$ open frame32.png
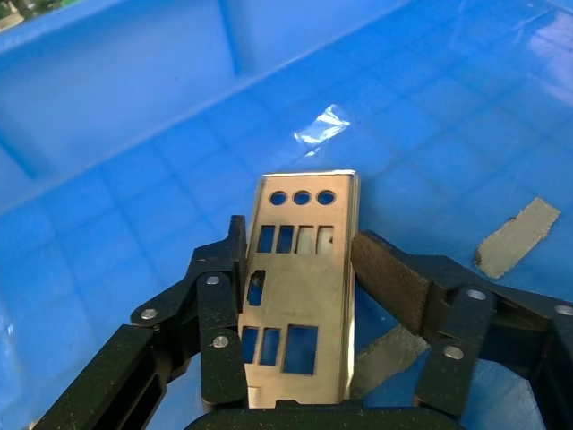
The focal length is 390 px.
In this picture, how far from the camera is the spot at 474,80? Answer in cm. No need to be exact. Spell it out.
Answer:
Twenty-six centimetres
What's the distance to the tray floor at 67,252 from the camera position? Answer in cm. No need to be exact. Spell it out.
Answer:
Twenty-two centimetres
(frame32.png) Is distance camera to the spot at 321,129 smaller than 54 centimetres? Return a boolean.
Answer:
True
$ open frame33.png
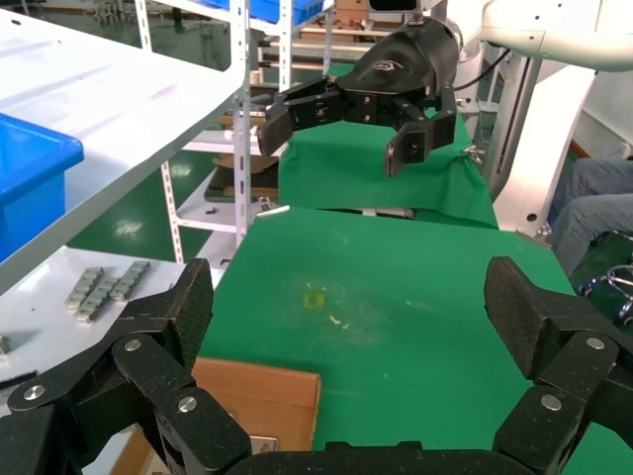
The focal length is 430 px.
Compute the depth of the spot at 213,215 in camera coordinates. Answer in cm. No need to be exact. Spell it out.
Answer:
One hundred ninety-three centimetres
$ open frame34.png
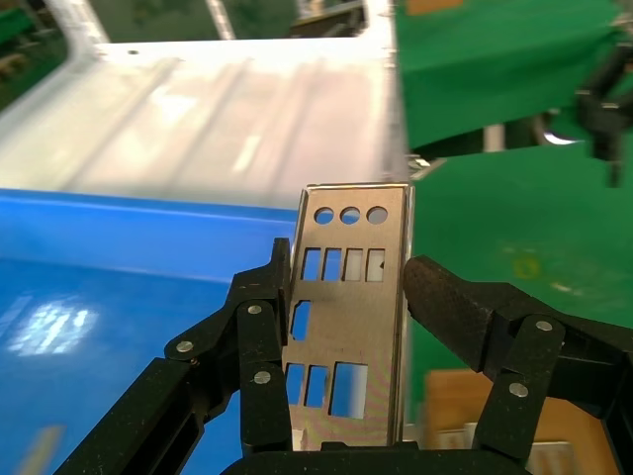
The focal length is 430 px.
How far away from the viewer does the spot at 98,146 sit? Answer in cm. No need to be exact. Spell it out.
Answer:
Fifty-five centimetres
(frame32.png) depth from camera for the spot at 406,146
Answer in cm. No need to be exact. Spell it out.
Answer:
Twenty-three centimetres
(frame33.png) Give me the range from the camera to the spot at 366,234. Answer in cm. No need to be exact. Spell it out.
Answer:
Eighty-nine centimetres
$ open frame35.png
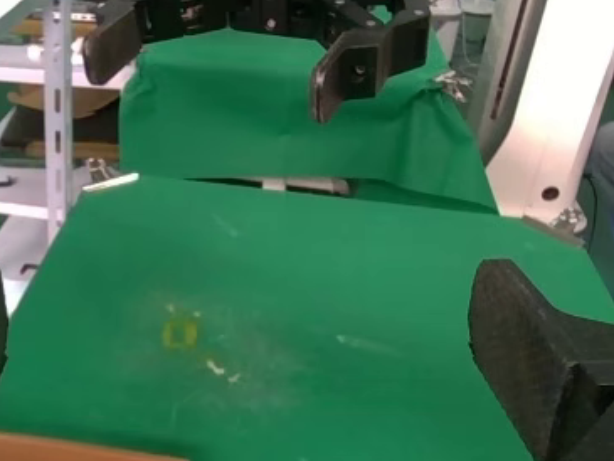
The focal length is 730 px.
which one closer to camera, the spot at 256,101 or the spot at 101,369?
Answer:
The spot at 101,369
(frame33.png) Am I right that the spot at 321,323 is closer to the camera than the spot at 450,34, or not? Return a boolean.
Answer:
False
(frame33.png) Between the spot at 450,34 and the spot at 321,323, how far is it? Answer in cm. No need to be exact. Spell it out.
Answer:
Forty-three centimetres
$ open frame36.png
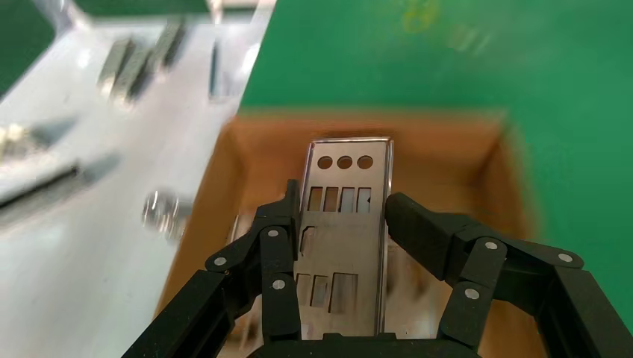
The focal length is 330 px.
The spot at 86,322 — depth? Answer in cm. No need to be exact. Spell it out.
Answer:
Thirty-three centimetres
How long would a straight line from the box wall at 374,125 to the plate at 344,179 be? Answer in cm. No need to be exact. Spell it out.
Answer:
Six centimetres
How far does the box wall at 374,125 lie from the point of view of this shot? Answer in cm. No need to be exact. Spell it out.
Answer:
Twenty-two centimetres
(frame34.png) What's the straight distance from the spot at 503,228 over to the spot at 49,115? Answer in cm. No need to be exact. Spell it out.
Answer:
Seventy-three centimetres
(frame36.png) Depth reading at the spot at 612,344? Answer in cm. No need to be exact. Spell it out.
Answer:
Eight centimetres
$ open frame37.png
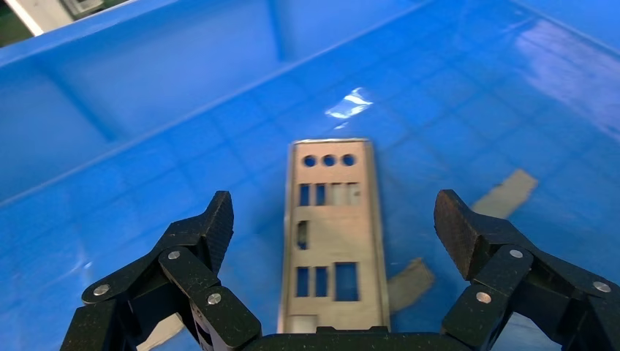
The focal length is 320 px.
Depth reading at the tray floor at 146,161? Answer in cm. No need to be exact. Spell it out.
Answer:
Twenty-seven centimetres
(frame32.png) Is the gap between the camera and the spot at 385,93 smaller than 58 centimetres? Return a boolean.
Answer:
True
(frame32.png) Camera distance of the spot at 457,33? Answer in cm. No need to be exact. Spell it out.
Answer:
Twenty-nine centimetres
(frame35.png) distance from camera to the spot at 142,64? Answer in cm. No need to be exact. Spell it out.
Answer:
One hundred forty-one centimetres
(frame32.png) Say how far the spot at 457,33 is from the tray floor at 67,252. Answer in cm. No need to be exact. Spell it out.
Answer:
Thirty centimetres
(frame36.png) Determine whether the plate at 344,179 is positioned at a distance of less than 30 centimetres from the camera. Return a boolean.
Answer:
True
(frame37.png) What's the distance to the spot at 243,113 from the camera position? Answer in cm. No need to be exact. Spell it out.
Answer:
Twenty-nine centimetres
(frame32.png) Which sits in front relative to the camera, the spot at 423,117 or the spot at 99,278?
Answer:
The spot at 99,278
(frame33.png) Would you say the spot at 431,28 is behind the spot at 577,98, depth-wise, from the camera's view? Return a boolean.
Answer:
False
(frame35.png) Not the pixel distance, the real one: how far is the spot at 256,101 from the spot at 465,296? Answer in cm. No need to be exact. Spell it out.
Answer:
Seventy-eight centimetres
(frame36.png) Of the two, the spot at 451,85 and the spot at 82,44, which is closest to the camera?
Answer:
The spot at 451,85
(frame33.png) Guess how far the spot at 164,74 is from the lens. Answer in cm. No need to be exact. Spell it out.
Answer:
Seventy-four centimetres
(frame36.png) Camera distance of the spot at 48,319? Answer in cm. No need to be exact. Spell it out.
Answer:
Thirty-three centimetres
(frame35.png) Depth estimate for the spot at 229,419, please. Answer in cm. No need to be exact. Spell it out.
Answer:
Sixty-two centimetres
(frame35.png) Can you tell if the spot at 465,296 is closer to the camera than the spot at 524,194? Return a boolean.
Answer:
True
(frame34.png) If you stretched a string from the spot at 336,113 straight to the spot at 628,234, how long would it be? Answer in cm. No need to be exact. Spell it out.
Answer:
Forty-eight centimetres
